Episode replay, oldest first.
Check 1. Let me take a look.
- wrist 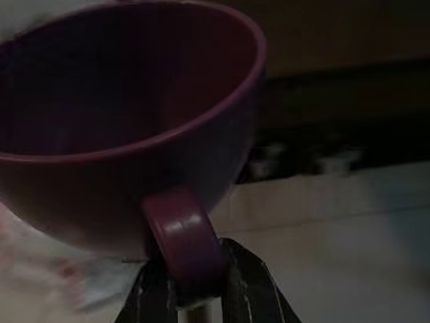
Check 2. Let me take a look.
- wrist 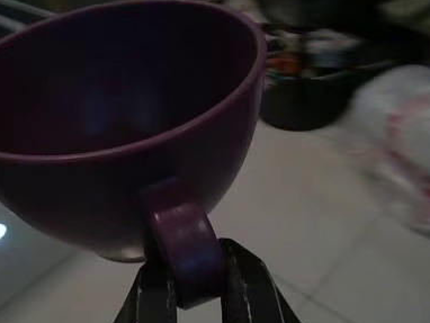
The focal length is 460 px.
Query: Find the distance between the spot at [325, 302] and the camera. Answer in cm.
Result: 100.4 centimeters
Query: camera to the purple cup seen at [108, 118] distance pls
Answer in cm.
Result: 17.5 centimeters
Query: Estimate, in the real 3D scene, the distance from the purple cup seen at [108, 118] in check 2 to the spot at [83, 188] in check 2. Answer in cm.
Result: 8.4 centimeters
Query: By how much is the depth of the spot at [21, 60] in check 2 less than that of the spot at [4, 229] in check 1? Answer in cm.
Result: 81.4 centimeters
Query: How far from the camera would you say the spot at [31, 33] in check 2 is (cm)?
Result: 15.4 centimeters
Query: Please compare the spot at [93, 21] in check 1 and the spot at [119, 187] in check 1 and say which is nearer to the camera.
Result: the spot at [119, 187] in check 1
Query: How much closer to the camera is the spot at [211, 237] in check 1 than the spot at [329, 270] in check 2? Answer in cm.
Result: 97.9 centimeters
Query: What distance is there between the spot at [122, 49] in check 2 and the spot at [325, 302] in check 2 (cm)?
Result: 94.4 centimeters
